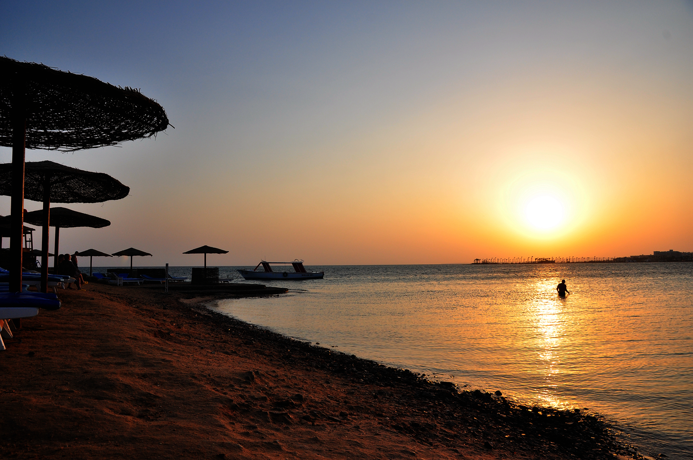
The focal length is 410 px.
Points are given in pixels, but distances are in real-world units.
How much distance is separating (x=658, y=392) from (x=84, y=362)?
922cm

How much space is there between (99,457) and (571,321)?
1909 cm

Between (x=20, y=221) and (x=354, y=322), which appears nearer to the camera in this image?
(x=20, y=221)

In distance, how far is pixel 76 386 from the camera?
155 inches

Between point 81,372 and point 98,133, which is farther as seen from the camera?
point 98,133

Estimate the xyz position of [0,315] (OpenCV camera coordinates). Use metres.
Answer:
(-3.54, 0.88, 4.23)

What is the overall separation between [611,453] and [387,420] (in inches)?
107

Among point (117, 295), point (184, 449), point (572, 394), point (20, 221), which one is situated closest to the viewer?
point (184, 449)

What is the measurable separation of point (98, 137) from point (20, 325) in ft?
9.31

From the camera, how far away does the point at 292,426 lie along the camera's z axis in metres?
4.06

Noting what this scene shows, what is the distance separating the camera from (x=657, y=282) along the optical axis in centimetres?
4756

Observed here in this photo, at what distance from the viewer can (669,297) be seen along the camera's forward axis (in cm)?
2898

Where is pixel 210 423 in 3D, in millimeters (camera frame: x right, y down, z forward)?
(-1187, 1683, 3598)

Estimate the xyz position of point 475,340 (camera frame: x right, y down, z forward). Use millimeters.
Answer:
(3931, 3379, 12625)

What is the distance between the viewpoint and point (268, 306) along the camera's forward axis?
22438 mm

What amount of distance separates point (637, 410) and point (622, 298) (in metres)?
26.9

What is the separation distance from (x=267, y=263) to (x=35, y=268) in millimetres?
39268

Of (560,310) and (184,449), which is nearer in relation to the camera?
(184,449)

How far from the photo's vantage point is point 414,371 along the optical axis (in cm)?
862

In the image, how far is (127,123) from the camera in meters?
5.71

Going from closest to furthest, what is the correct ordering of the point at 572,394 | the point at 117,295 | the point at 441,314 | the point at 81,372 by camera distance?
1. the point at 81,372
2. the point at 572,394
3. the point at 117,295
4. the point at 441,314

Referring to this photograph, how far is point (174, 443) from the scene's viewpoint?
10.2 ft

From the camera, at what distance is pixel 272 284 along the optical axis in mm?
51531
